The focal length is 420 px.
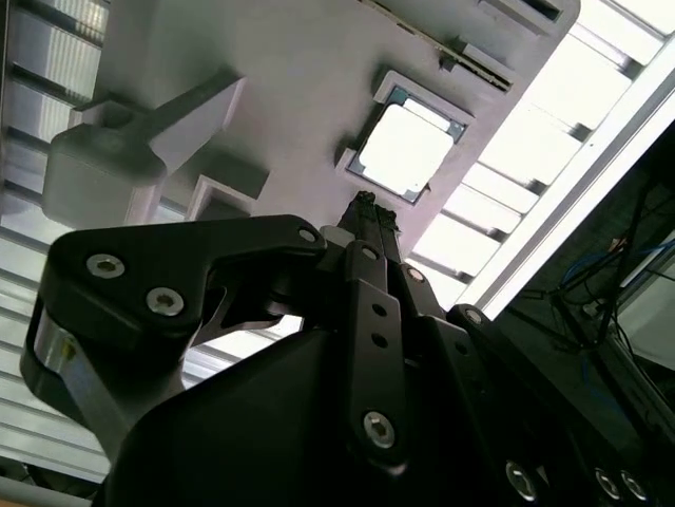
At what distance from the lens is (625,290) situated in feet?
3.773

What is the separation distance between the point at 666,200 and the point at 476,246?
115.1cm

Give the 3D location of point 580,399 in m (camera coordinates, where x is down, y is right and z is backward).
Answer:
(0.563, 0.931, -1.575)

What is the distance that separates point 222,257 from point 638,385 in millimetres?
1171

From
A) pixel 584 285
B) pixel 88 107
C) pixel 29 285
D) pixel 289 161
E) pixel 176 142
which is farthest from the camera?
pixel 584 285

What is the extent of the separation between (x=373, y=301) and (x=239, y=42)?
7.41 inches

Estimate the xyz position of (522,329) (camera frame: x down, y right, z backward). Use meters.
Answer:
(0.260, 0.628, -1.400)

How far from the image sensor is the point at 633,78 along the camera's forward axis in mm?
233

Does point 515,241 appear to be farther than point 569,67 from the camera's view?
Yes

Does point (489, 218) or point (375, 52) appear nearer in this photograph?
point (375, 52)

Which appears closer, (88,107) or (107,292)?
(107,292)

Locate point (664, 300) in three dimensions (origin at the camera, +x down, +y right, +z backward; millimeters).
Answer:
(136, 914, -1148)

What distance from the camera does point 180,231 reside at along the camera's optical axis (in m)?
0.092

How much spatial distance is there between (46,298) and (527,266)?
0.966 feet

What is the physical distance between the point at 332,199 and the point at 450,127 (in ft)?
0.275

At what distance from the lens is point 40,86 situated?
0.807 ft

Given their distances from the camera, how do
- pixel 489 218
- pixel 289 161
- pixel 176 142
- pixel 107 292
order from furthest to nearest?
pixel 489 218
pixel 289 161
pixel 176 142
pixel 107 292

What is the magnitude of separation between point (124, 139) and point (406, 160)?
6.11 inches

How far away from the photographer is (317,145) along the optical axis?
25.1cm

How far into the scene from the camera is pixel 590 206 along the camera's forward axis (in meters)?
0.272

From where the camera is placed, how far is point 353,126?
0.802 feet

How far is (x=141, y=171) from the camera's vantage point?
0.391 feet

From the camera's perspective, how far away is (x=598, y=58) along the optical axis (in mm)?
227
